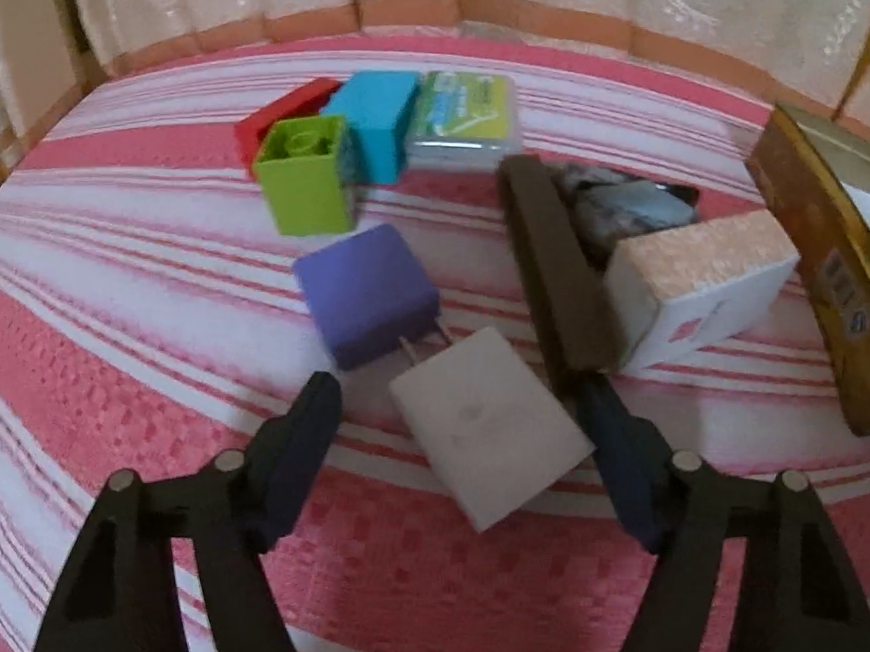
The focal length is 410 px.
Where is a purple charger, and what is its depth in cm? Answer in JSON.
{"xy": [368, 293], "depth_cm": 12.5}
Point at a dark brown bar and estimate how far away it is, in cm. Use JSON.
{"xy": [558, 273], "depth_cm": 12.4}
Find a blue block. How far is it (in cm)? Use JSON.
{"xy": [378, 130], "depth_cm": 16.3}
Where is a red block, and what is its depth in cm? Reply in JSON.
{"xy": [288, 103], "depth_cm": 17.8}
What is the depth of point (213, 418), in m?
0.114
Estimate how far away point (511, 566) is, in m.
0.091
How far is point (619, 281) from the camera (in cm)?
11.4
